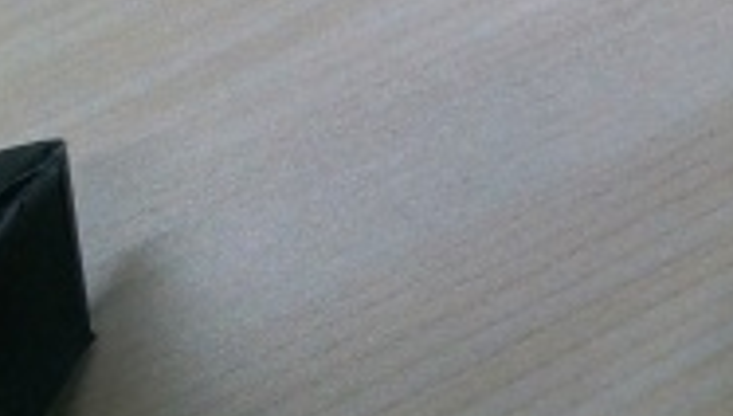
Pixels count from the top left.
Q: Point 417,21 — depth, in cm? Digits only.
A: 11.3
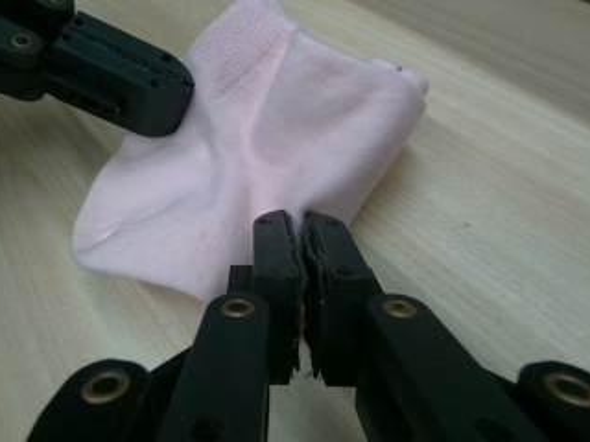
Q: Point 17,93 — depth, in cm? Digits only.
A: 10.9
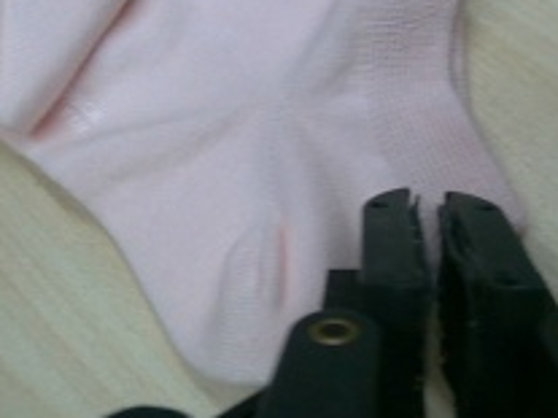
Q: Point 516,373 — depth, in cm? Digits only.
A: 6.9
